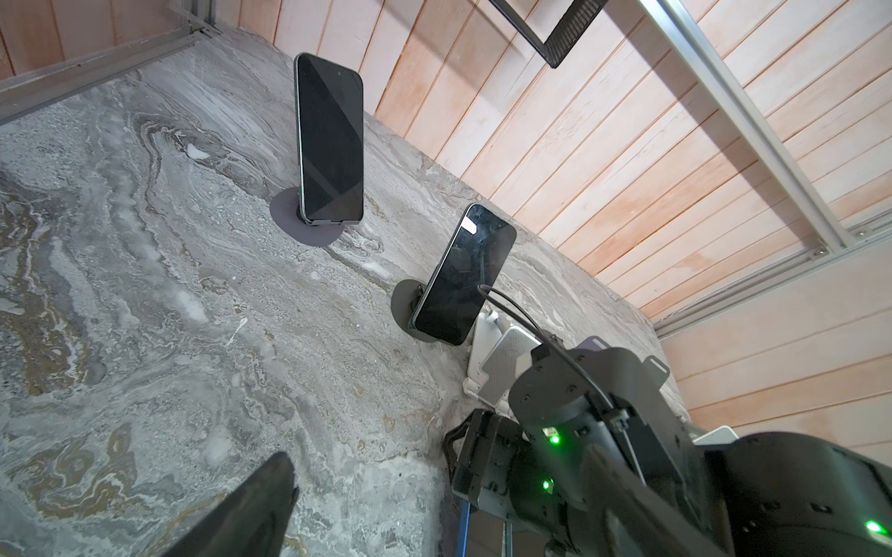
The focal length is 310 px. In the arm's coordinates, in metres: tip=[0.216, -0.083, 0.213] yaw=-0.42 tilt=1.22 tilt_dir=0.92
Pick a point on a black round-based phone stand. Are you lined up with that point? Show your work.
Black round-based phone stand: at (317, 236)
Spot straight below the gripper: (282, 526)
Offset right in the image ≈ -0.038 m, ignoring height (the point only appears right of the landing spot because of the viewpoint)
Offset up in the image ≈ 0.264 m
Image right, in the arm's axes = (cos(yaw), sin(yaw)) = (cos(-0.42), sin(-0.42)) = (0.913, -0.408)
Image up, in the arm's axes = (-sin(yaw), cos(yaw)) = (0.408, 0.913)
Move = offset right × image right + offset up × image up = -0.038 × (0.913, -0.408) + 0.264 × (0.408, 0.913) = (0.073, 0.257) m
Goal = tip + move = (0.216, -0.083) + (0.073, 0.257) = (0.289, 0.174) m
Length of the move = √(0.073² + 0.257²) = 0.267 m
Lined up (within 0.02 m)? 0.267 ≥ 0.02, so no
